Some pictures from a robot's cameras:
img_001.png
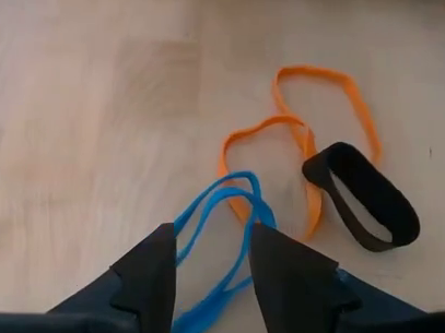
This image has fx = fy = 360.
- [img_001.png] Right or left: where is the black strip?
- Right.
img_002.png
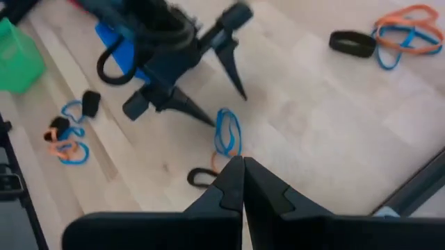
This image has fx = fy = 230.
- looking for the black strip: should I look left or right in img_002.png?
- Right.
